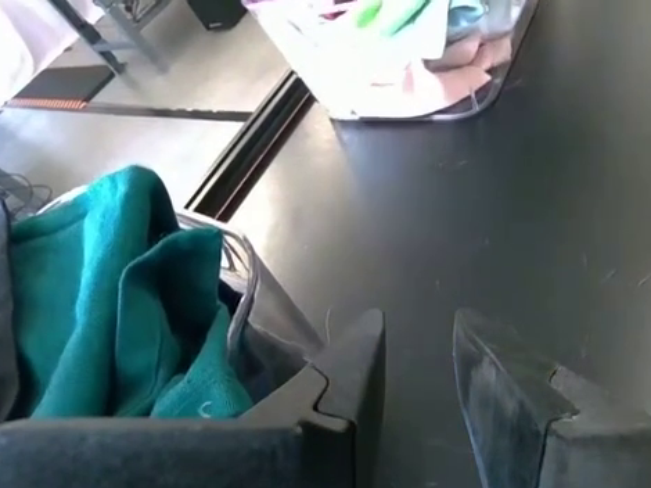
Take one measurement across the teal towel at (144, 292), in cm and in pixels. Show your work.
True span ≈ 7.0 cm
Edges: (14, 297), (216, 290)
Span in pixels = √((216 - 14)² + (297 - 290)²) = 202 px
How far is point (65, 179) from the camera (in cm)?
261.0
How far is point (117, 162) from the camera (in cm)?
248.2
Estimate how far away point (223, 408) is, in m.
0.121
